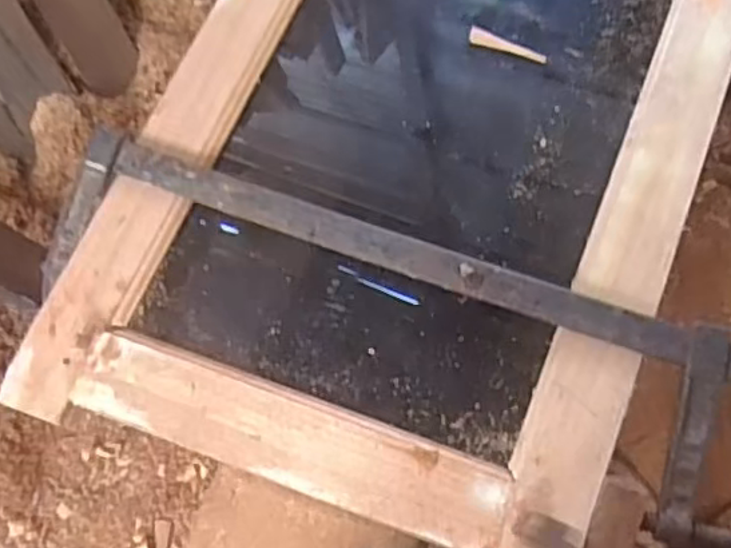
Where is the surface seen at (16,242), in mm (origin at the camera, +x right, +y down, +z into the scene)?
(-411, -36, 974)

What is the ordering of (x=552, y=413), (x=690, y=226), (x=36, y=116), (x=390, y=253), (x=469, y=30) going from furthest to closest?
(x=690, y=226) > (x=36, y=116) > (x=469, y=30) > (x=390, y=253) > (x=552, y=413)

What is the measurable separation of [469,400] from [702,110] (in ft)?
1.056

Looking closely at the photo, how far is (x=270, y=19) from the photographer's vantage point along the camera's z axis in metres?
0.754

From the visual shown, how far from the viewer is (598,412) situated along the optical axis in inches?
22.43

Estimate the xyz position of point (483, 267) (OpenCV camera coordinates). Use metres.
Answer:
(0.096, -0.004, 0.611)

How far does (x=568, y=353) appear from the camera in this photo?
23.24 inches

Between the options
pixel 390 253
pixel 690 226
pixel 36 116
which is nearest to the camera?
pixel 390 253

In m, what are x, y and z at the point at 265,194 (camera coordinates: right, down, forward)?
(-0.082, -0.067, 0.670)

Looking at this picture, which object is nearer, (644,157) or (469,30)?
(644,157)

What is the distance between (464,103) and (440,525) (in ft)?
1.219

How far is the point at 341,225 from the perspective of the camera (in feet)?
2.132

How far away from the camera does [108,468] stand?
3.143 ft

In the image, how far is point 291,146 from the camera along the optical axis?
2.355ft

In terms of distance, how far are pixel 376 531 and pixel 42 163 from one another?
27.22 inches

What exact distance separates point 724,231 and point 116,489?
40.27 inches

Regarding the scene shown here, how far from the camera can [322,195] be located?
0.696 meters

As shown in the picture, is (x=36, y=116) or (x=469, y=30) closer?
(x=469, y=30)

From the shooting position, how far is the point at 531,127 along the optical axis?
26.61 inches

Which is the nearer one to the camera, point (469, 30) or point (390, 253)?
point (390, 253)

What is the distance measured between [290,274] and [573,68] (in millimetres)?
318

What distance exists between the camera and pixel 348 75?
2.408 feet

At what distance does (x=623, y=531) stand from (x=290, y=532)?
256mm
